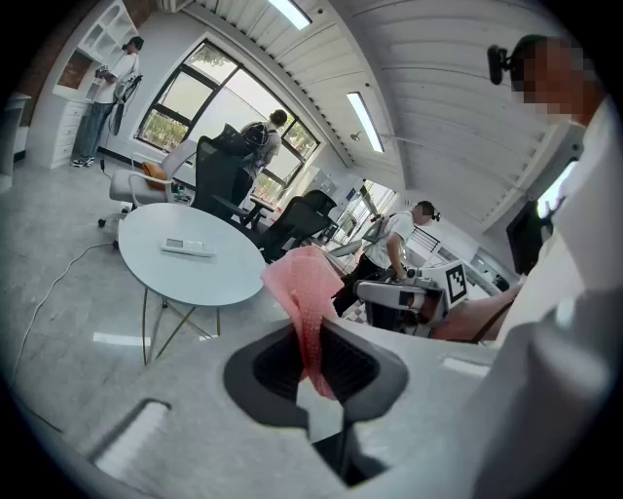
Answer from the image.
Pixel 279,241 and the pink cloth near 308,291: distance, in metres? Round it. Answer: 1.33 metres
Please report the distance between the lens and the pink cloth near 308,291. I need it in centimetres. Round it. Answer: 10 centimetres
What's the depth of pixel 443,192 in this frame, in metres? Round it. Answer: 2.22 metres
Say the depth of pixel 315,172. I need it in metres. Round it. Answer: 3.23 metres
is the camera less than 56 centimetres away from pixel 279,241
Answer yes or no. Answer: No
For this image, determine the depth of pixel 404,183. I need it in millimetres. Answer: 2802 millimetres
